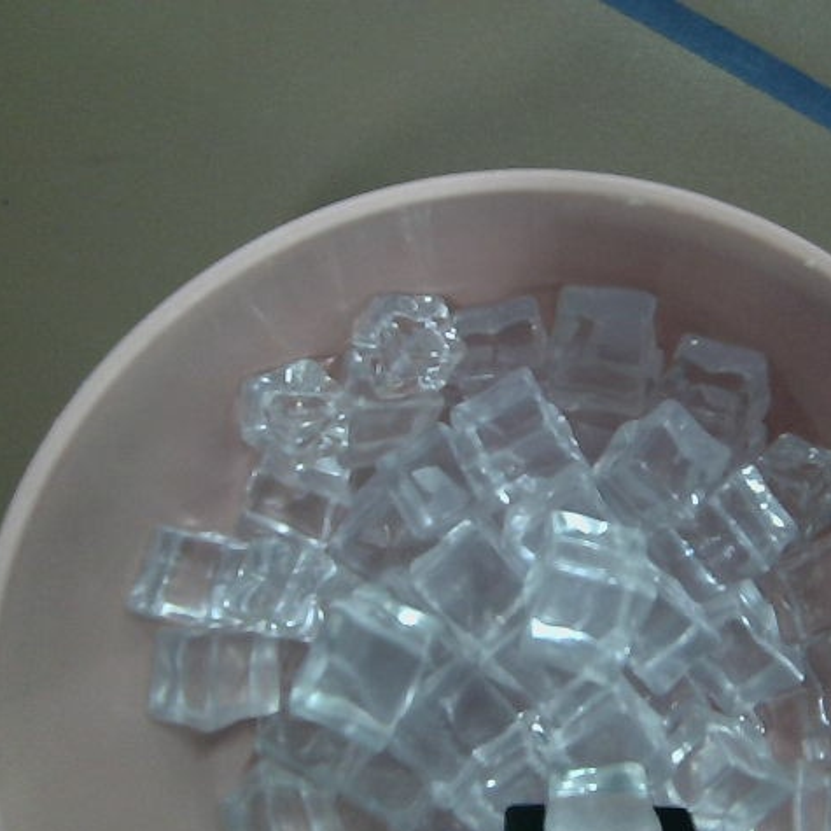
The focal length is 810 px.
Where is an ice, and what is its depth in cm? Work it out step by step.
Location: (217, 681)
Edge pixels: (153, 675), (280, 688)
Size in pixels = √((280 - 153)² + (688 - 675)²) = 128 px
Real size ≈ 2.9 cm
Depth = focal length · real size / size in pixels = 810 · 2.9 / 128 = 18.4 cm
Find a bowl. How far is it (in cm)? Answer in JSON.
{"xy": [69, 756], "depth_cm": 16.2}
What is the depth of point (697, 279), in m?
0.166
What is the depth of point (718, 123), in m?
0.232
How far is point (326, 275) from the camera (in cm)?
15.6
